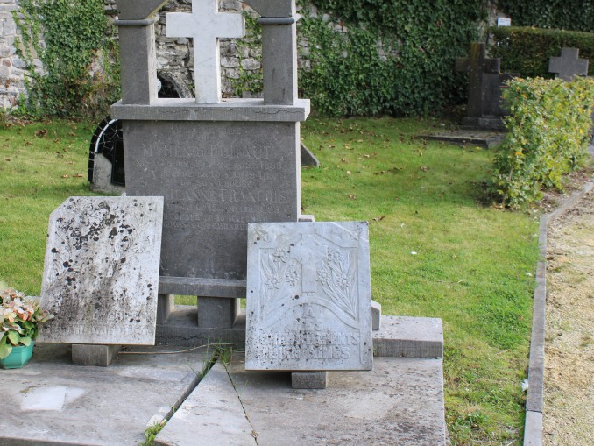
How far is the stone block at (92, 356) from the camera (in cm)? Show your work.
Edges: (70, 346), (121, 347)
Real size ≈ 27.5 cm
Size in pixels = √((121 − 70)² + (347 − 346)²) = 51 px
Focal length ≈ 790 px
Depth = focal length × real size / size in pixels = 790 × 27.5 / 51 = 426.0 cm
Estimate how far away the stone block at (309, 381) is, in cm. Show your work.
Edges: (291, 380), (327, 380)
Real size ≈ 18.2 cm
Size in pixels = 327 − 291 = 36 px
Depth = focal length × real size / size in pixels = 790 × 18.2 / 36 = 399.4 cm
